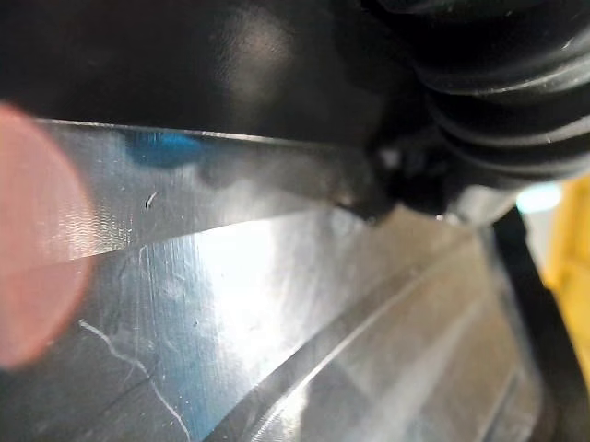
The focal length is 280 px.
depth to the surface at 346,40: 0.063 m
depth to the surface at 140,169: 0.074 m
depth to the surface at 127,214: 0.071 m
depth to the surface at 102,150: 0.070 m
